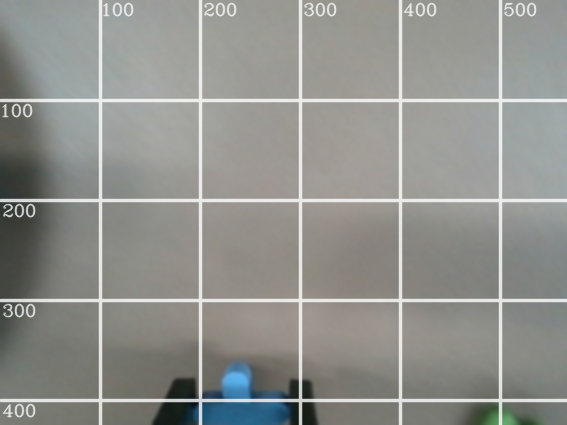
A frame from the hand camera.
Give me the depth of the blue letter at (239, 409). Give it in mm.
~151 mm.
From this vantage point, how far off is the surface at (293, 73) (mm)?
~168 mm.
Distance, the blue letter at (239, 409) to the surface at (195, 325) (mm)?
~38 mm.
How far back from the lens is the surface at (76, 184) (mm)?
~174 mm.
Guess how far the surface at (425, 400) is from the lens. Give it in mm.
~176 mm.
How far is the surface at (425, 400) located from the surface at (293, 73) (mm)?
~127 mm.
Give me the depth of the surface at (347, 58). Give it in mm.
~167 mm.
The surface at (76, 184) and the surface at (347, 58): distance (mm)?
~105 mm.
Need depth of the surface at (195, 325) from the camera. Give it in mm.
~177 mm.
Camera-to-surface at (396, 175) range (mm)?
~170 mm.
